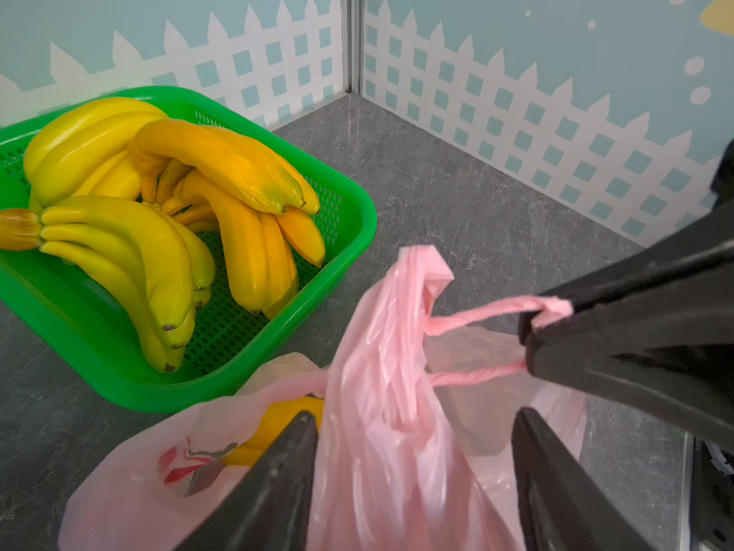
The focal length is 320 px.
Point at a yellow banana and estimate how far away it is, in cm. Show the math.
Location: (165, 358)
Endpoints: (64, 242), (180, 362)
Span in pixels = sqrt((180 - 64)^2 + (362 - 242)^2) = 167 px
True span: about 15.5 cm
Depth = focal length * true span / span in pixels = 320 * 15.5 / 167 = 29.7 cm
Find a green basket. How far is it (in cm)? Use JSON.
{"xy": [49, 293], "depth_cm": 25.8}
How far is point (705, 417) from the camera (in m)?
0.086
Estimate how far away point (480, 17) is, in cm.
53.2
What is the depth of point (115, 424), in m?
0.282
